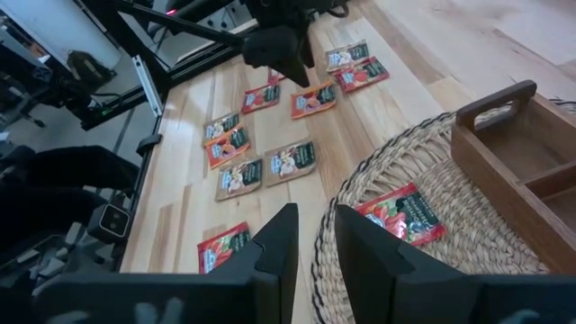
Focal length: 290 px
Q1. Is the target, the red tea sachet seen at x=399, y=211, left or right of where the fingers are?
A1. right

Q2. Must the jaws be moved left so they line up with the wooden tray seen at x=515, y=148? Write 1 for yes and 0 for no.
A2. 0

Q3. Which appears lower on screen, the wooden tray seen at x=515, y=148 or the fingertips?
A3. the fingertips

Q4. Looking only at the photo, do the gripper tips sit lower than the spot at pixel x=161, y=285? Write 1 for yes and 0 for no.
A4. 0

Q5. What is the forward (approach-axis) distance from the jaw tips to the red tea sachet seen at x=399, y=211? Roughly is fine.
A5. 7 inches

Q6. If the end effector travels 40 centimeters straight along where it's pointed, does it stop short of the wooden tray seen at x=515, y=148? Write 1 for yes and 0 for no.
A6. 0

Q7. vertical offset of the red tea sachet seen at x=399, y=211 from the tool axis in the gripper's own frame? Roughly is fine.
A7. down by 4 inches

